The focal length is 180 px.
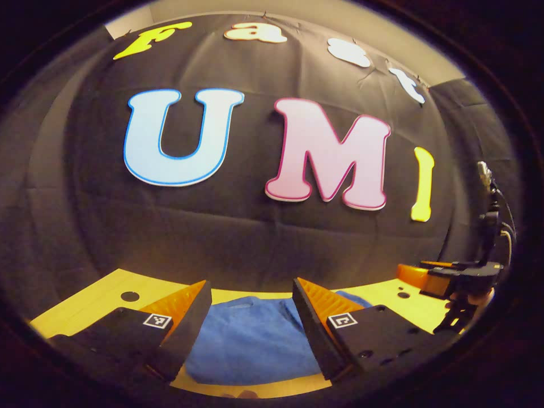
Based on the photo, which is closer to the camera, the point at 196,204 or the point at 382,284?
the point at 196,204

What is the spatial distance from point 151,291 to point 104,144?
1.744 ft

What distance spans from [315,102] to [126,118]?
543 millimetres

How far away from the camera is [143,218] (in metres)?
0.400

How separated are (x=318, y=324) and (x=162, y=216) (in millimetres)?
458

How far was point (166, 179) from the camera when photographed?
0.391m

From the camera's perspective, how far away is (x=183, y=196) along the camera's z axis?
40.3cm

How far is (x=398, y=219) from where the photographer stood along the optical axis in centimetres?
46.9

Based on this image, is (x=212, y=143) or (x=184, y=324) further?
(x=212, y=143)

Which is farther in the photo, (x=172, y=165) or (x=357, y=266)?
(x=357, y=266)

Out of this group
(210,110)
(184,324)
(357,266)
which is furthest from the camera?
(357,266)

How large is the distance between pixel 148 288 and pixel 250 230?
1.160ft

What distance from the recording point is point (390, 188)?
0.451 meters

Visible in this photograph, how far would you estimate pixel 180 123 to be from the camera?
14.71 inches

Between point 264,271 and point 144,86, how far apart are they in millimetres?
728

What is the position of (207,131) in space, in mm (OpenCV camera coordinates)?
(-150, -202, 384)

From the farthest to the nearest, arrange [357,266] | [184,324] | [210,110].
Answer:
1. [357,266]
2. [210,110]
3. [184,324]

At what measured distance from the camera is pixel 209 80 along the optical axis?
362 millimetres

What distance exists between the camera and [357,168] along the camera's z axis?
428 mm

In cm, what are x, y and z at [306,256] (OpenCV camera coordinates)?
(9.3, 15.5, 45.2)

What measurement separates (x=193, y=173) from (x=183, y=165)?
37 mm

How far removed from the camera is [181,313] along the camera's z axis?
0.068 metres

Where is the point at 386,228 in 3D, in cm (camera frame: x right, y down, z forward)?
(35.3, 7.9, 46.8)
